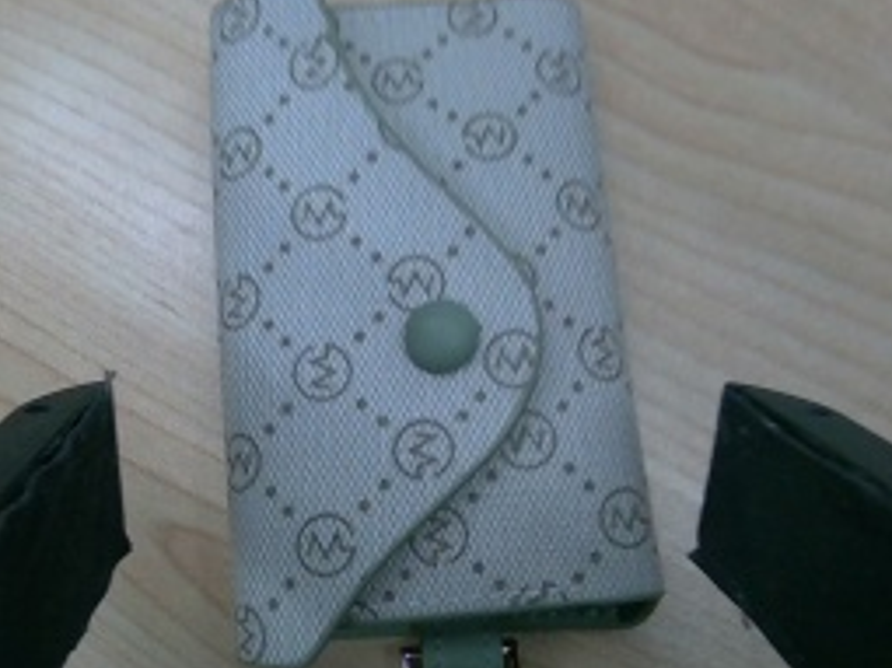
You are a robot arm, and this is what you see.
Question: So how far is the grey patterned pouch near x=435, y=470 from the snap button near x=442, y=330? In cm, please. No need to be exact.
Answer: 2 cm

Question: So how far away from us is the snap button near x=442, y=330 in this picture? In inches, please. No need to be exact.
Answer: 4 in

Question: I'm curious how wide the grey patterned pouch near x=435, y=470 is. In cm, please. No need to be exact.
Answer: 6 cm

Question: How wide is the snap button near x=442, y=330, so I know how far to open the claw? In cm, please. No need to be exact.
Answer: 1 cm

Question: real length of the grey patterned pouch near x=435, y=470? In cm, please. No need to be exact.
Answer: 10 cm

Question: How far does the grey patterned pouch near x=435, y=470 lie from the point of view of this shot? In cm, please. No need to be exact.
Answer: 11 cm

